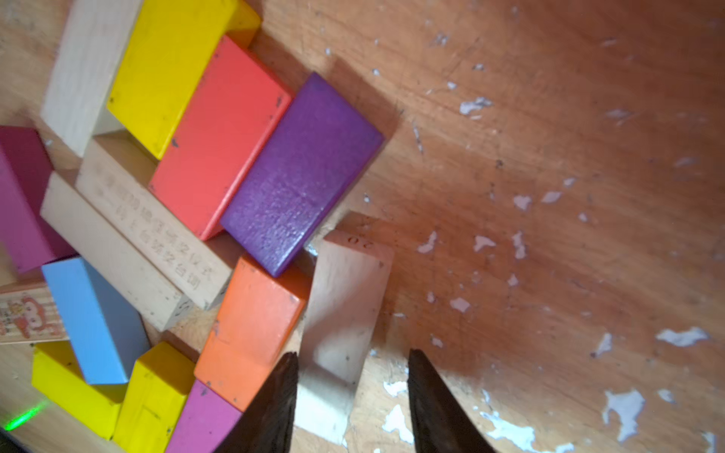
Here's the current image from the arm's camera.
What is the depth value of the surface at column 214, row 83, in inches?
Around 3.3 in.

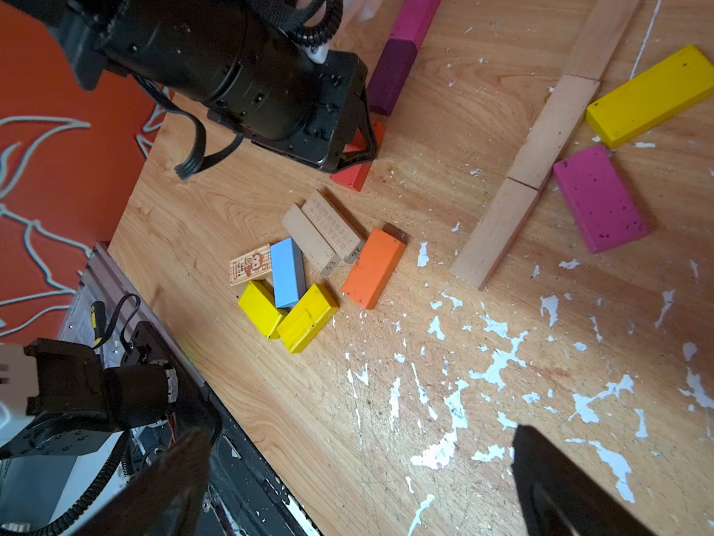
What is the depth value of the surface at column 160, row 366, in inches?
Around 14.9 in.

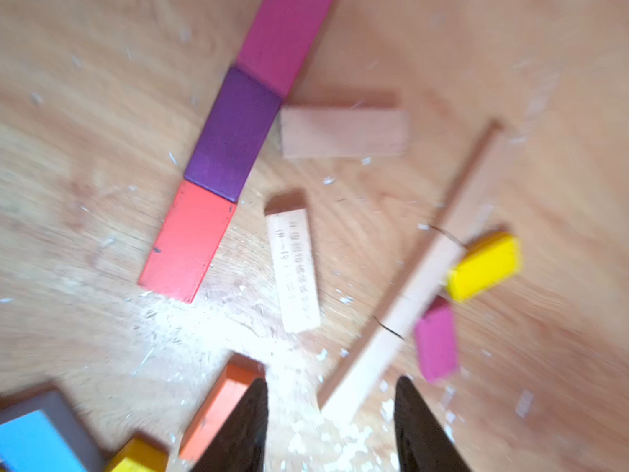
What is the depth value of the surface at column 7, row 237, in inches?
Around 6.1 in.

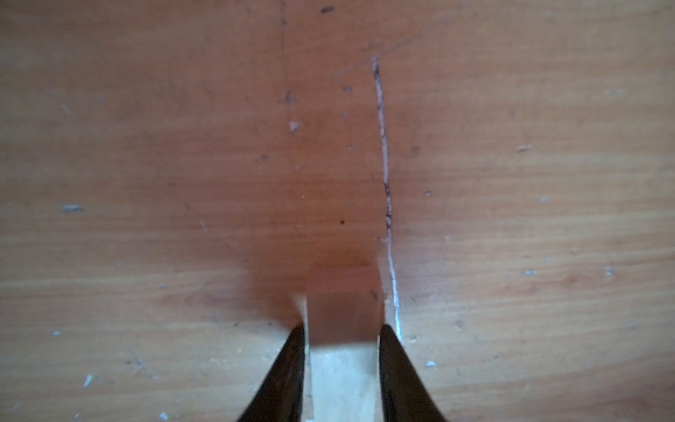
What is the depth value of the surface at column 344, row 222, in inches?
Around 3.3 in.

